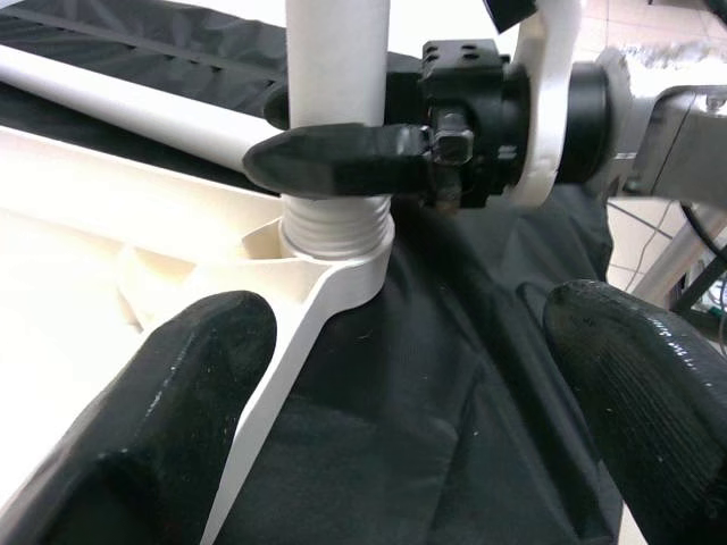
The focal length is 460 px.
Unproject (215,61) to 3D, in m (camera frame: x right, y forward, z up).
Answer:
(-0.129, 0.388, 0.177)

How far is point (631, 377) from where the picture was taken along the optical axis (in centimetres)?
7.0

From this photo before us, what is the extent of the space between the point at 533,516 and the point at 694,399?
5.93 inches

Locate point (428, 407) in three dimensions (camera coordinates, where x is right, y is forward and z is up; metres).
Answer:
(0.028, 0.214, -0.062)

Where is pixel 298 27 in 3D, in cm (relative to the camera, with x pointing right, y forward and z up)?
(-2.6, 17.0, 9.0)

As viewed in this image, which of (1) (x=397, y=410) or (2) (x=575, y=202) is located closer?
(1) (x=397, y=410)

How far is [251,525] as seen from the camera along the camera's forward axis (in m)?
0.176

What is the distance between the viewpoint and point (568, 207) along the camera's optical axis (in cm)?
31.0

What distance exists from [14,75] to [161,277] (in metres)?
0.220

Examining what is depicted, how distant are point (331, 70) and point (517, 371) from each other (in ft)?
0.533

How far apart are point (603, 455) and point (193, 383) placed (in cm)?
6.9

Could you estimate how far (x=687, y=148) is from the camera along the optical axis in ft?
0.533

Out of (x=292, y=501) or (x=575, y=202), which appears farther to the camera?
(x=575, y=202)

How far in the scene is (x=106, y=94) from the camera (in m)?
0.304

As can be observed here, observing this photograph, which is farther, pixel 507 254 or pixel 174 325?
pixel 507 254

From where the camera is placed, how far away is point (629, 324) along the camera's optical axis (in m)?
0.074

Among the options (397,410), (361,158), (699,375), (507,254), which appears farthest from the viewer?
(507,254)

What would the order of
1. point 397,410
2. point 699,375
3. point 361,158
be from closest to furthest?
point 699,375, point 361,158, point 397,410

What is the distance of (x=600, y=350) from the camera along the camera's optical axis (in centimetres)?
7.9

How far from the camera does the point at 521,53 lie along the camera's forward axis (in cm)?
15.8

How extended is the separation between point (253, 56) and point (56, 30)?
18.4 cm

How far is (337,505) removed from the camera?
0.596 feet

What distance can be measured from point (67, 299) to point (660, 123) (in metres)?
0.268
